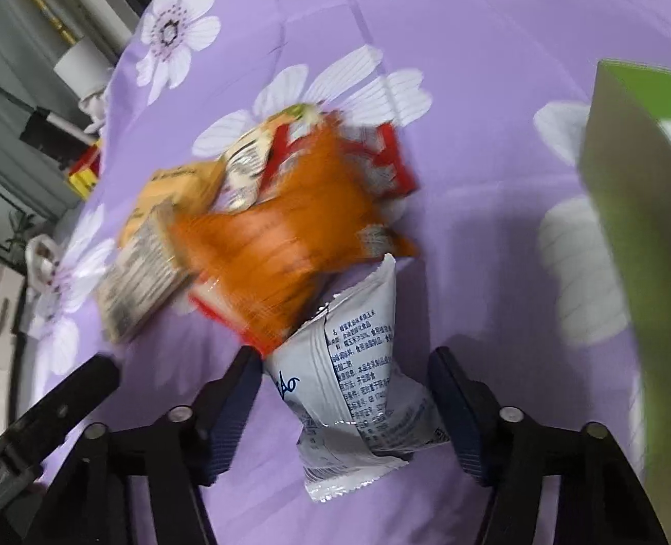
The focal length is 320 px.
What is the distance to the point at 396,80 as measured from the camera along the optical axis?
21.7cm

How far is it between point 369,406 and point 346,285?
0.223ft

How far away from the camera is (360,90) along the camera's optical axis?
22.6cm

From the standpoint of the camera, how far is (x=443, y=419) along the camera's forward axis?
92mm

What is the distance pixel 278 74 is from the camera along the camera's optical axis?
0.945 ft

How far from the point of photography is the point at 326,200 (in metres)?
0.13

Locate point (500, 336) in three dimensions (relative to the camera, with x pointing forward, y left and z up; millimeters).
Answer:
(120, -69, -27)

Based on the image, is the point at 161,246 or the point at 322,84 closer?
the point at 161,246

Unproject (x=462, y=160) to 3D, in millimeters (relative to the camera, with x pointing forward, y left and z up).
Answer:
(164, -73, 64)

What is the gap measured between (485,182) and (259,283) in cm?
12.6

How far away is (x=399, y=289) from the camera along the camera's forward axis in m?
0.15

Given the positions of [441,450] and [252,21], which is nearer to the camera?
[441,450]

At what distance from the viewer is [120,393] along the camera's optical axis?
184mm

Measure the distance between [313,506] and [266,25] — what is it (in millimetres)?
528

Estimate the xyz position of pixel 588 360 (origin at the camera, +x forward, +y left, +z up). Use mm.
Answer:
(98, -106, -37)

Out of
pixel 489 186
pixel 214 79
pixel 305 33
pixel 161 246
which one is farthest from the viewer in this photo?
pixel 214 79

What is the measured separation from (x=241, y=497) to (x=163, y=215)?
173 mm

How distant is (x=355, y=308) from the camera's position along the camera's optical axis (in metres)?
0.10

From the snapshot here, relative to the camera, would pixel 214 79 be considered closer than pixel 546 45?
No

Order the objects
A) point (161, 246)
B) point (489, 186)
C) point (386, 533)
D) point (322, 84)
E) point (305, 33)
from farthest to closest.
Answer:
point (305, 33) > point (322, 84) > point (161, 246) > point (489, 186) > point (386, 533)

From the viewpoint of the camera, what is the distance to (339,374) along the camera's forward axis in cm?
9.9

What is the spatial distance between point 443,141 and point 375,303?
12.8 centimetres

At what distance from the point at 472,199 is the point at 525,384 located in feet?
0.31
